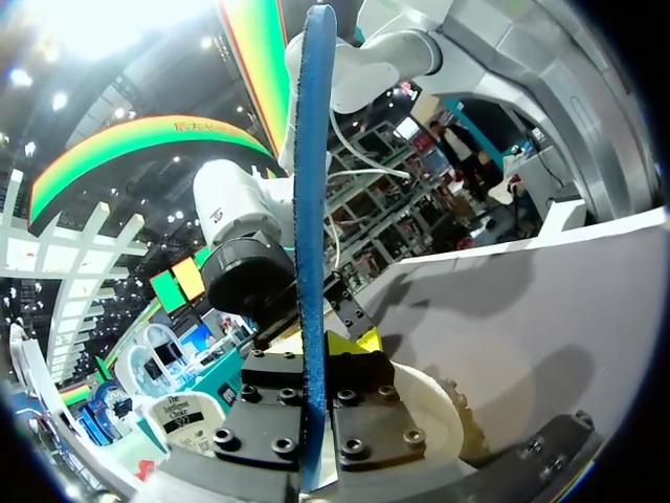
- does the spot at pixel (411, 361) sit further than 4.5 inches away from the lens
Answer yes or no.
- Yes
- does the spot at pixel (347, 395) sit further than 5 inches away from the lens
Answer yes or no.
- No
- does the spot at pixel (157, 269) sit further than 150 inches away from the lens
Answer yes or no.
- Yes
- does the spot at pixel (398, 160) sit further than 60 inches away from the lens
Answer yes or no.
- Yes
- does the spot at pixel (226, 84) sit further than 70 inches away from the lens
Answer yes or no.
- Yes
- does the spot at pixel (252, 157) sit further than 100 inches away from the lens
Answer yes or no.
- Yes
